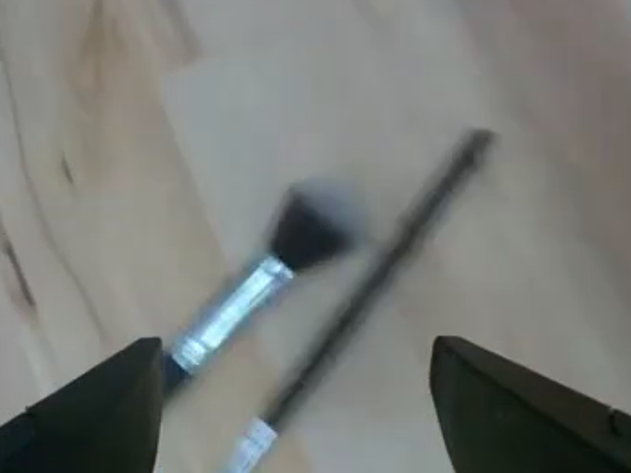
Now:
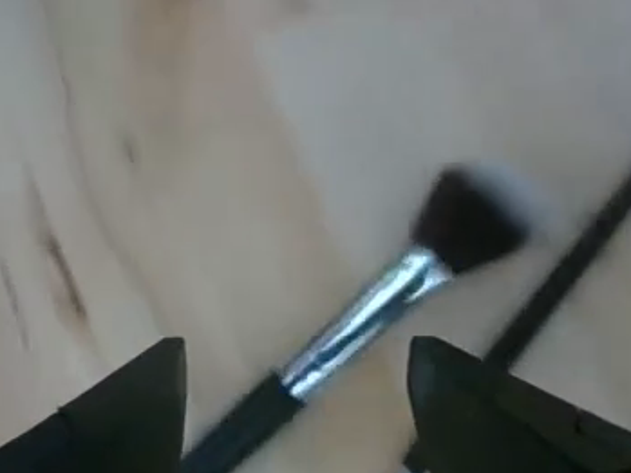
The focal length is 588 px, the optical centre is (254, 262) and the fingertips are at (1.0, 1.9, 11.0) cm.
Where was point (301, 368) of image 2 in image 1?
[190, 346]
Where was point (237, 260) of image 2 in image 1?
[145, 261]
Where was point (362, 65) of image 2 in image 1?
[237, 103]
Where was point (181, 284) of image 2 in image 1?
[105, 280]
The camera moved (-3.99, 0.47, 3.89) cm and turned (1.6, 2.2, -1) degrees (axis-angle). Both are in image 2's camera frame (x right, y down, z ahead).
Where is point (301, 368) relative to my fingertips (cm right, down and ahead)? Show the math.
Same point in image 1: (190, 346)
Lens distortion: small
Without the rotation = (190, 346) rotated by (-1.6, -2.2, 1) degrees = (165, 362)
Parallax in x = 165 - 301 = -136 px
Pixels from centre = 165 - 254 = -89 px
Depth = (focal length * move right - pixels from centre * move ahead) / parallax = (588 * (-3.99) - (-89) * 3.89) / (-136) = (-2346.12 - (-346.21)) / (-136) = -1999.91 / (-136) = 14.7 cm
Right of the camera = (x - centre x) * depth / focal length = (301 - 254) * 14.7 / 588 = 1.2 cm
Down from the camera = (y - centre y) * depth / focal length = (368 - 262) * 14.7 / 588 = 2.6 cm
Offset = (right, down, depth) - fingertips = (1.2, 2.6, 14.7) - (1.0, 1.9, 11.0) = (0.2, 0.7, 3.7) cm
Is that point where the fingertips would close? no
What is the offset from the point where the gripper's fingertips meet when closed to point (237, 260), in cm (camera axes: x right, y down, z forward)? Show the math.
Same point in image 1: (145, 261)
Lens distortion: small
Without the rotation = (145, 261) rotated by (-1.6, -2.2, 1) degrees = (121, 275)
Parallax in x = 121 - 237 = -116 px
Pixels from centre = 121 - 254 = -133 px
Depth = (focal length * move right - pixels from centre * move ahead) / parallax = (588 * (-3.99) - (-133) * 3.89) / (-116) = (-2346.12 - (-517.37)) / (-116) = -1828.75 / (-116) = 15.8 cm
Right of the camera = (x - centre x) * depth / focal length = (237 - 254) * 15.8 / 588 = -0.5 cm
Down from the camera = (y - centre y) * depth / focal length = (260 - 262) * 15.8 / 588 = -0.1 cm
Offset = (right, down, depth) - fingertips = (-0.5, -0.1, 15.8) - (1.0, 1.9, 11.0) = (-1.5, -2.0, 4.8) cm
Is that point where the fingertips would close? no
